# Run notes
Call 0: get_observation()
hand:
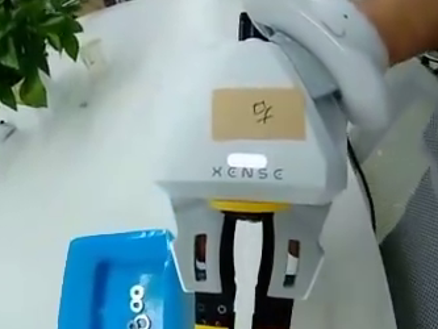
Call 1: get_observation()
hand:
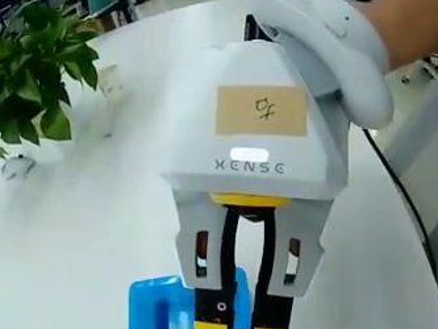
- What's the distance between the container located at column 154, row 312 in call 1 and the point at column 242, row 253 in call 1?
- It's about 0.125 m.
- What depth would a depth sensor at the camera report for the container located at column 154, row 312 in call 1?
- Roughly 0.273 m.
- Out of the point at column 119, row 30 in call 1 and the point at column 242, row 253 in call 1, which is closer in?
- That's the point at column 242, row 253 in call 1.
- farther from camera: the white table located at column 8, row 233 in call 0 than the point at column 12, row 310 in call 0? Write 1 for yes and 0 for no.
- 1
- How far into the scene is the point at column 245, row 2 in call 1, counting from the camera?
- The depth is 1.254 m.
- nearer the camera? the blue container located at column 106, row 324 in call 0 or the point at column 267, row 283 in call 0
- Closer: the point at column 267, row 283 in call 0
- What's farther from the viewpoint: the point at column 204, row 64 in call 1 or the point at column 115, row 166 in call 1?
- The farther one is the point at column 115, row 166 in call 1.
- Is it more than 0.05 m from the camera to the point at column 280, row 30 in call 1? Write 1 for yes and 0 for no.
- 1
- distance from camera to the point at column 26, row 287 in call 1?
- The point at column 26, row 287 in call 1 sits about 0.339 m away.
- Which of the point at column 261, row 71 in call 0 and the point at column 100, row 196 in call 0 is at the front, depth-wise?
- The point at column 261, row 71 in call 0 is closer to the camera.
